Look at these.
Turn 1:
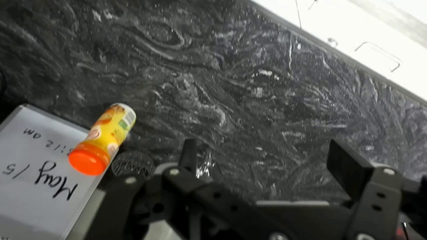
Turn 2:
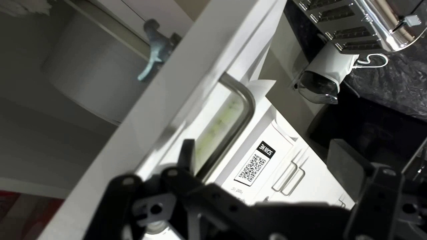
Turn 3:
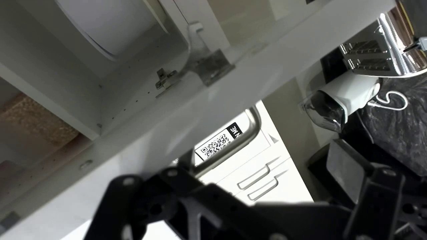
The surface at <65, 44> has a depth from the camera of 61.1 cm.
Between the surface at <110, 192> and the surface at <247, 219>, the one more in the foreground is the surface at <247, 219>.
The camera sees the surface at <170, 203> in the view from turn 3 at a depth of 11.5 cm.
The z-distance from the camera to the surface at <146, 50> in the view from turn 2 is 33.4 cm.
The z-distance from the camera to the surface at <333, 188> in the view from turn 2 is 112.8 cm.
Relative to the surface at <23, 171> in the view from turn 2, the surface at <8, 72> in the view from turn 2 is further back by 11.6 cm.
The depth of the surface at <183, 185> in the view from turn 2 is 10.5 cm.
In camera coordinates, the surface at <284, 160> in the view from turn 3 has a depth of 74.5 cm.
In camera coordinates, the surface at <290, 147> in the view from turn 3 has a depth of 131.2 cm.
